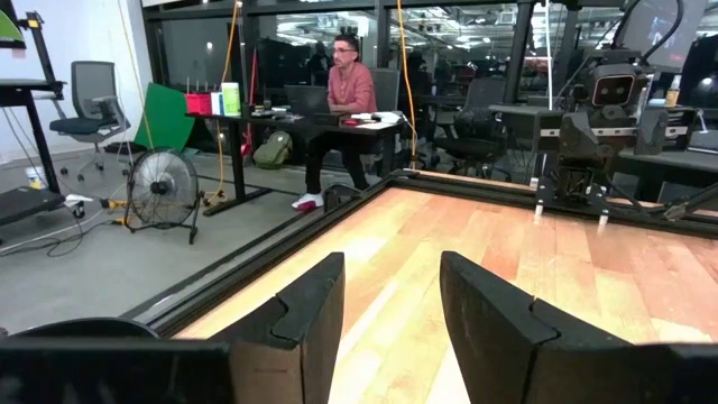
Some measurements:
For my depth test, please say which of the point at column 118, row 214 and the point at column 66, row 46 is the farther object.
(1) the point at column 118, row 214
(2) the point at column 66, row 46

(2)

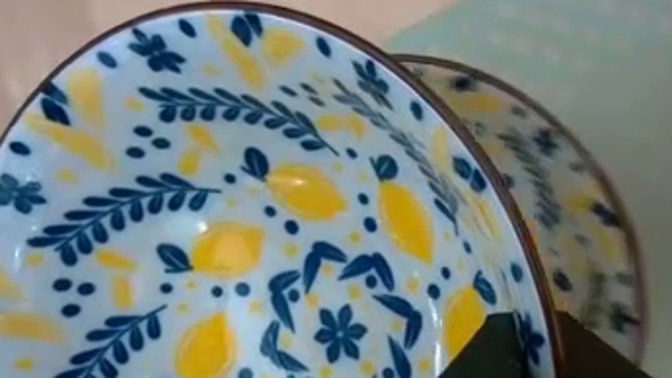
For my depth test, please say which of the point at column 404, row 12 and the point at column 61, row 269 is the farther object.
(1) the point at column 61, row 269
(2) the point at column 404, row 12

(2)

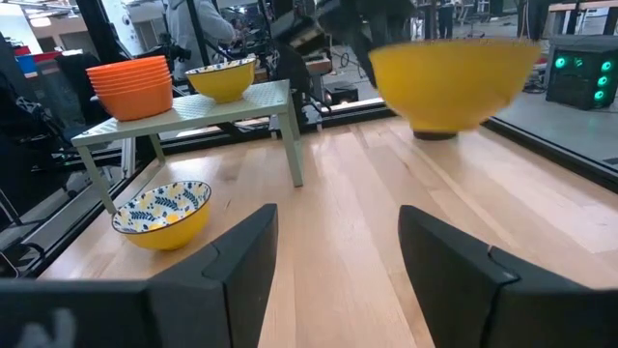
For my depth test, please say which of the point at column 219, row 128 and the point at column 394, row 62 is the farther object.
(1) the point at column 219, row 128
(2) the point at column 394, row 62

(1)

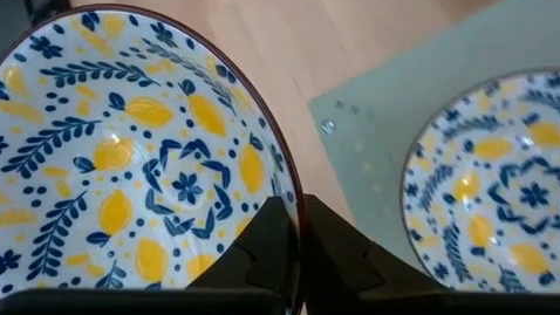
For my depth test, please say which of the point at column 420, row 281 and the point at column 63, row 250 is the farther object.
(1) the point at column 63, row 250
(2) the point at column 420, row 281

(1)

